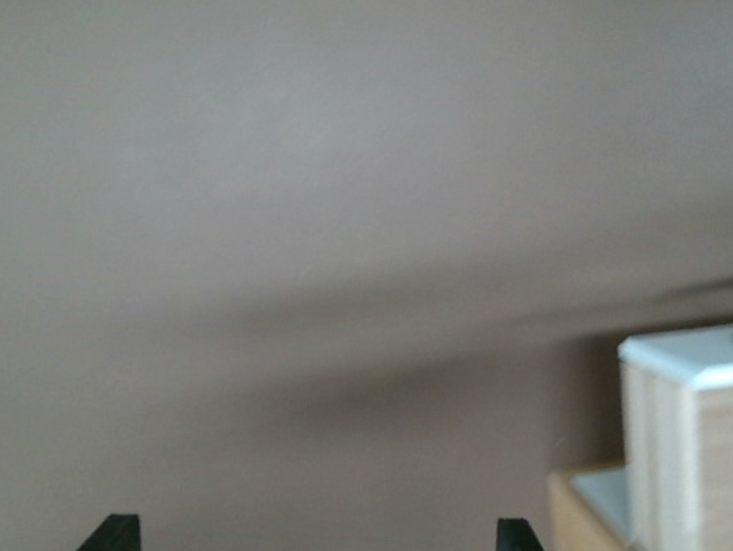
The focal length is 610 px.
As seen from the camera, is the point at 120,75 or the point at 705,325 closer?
the point at 120,75

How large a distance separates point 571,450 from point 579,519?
0.07m

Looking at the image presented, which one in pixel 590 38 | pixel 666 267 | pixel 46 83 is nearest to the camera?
pixel 46 83

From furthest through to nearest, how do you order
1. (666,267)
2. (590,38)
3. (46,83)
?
(666,267)
(590,38)
(46,83)

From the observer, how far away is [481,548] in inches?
20.11

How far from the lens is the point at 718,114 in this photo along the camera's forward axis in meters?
0.48

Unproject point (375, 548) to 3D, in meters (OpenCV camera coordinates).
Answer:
(0.007, 0.231, 0.501)

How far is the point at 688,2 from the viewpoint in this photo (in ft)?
1.54

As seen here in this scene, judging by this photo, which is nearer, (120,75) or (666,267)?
(120,75)

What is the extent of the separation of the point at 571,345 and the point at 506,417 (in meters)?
0.08

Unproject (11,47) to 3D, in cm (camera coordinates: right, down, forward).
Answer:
(-25.0, -16.0, 42.6)

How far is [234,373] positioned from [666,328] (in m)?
0.36

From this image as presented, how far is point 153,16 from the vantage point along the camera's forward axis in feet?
1.42

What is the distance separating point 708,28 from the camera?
474mm

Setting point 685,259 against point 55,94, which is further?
point 685,259

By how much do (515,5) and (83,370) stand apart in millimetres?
428

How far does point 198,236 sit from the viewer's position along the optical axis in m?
0.46

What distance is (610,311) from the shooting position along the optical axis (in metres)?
0.50

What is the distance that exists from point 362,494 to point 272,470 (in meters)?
0.08

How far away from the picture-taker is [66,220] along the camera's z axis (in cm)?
44.4

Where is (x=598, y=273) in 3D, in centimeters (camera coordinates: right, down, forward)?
(18.7, -0.1, 49.0)

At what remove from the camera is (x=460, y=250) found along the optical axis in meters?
0.48

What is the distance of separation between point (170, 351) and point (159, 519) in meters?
0.14
